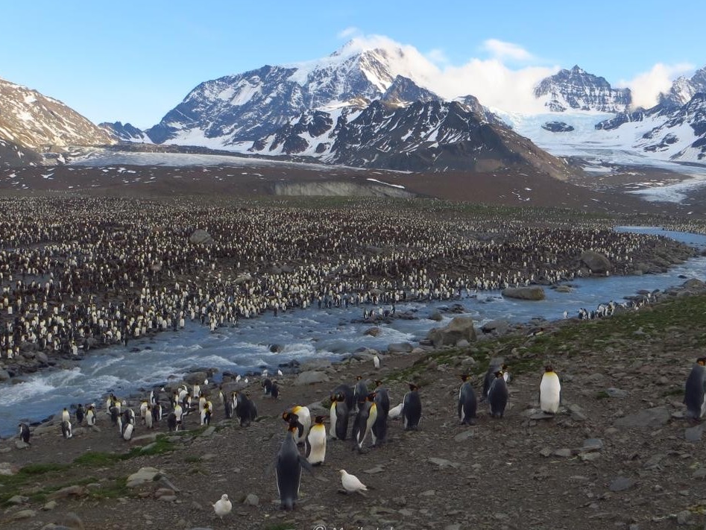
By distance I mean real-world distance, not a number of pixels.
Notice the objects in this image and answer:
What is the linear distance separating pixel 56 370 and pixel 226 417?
8.34 metres

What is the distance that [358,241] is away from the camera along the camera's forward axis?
49860mm

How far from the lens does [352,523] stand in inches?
296

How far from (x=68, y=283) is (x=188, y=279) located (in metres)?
6.51

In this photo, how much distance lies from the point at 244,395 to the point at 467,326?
11.1m

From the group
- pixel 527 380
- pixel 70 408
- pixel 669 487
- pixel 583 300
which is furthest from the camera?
pixel 583 300

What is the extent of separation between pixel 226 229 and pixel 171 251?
12220 mm

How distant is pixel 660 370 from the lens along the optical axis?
1172cm

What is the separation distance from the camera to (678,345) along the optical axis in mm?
13420

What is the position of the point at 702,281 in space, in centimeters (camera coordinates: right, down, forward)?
(2158, 101, 3692)

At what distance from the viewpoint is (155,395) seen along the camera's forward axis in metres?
17.6

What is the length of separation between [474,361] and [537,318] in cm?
1357

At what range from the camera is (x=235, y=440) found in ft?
39.3

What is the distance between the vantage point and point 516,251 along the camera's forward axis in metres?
46.3

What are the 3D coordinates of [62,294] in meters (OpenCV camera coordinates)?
(-14.15, 1.42, 29.66)

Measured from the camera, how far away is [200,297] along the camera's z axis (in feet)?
100

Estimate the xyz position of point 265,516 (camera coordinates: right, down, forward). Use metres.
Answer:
(-1.15, 3.34, 8.03)

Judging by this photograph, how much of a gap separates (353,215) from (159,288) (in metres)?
42.3

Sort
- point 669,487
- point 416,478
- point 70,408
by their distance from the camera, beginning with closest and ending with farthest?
point 669,487 → point 416,478 → point 70,408

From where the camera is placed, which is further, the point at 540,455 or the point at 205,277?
the point at 205,277

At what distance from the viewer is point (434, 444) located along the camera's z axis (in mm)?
10303

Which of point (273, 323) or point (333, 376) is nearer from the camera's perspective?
point (333, 376)

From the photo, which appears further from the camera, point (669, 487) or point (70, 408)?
point (70, 408)
